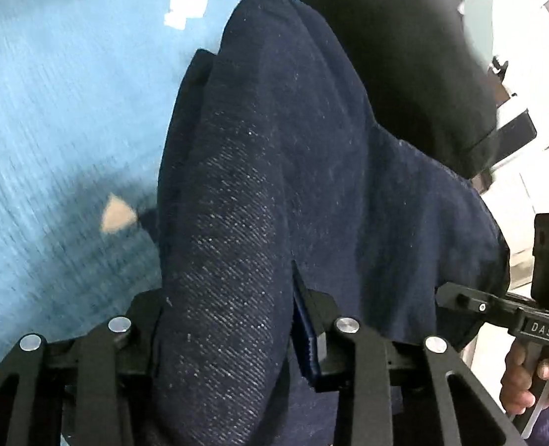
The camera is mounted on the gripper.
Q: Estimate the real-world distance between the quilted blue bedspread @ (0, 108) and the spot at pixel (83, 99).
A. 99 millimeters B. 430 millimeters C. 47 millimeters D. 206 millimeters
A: A
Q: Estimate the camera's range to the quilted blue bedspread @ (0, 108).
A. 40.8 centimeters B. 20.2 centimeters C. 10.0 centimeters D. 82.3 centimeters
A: B
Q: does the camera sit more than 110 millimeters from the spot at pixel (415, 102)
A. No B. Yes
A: B
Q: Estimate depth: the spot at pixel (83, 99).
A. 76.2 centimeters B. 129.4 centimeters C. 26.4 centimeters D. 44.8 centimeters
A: C
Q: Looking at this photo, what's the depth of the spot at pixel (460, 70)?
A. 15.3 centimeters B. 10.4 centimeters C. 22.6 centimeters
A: C
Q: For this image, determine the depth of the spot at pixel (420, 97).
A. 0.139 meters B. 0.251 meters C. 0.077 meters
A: B
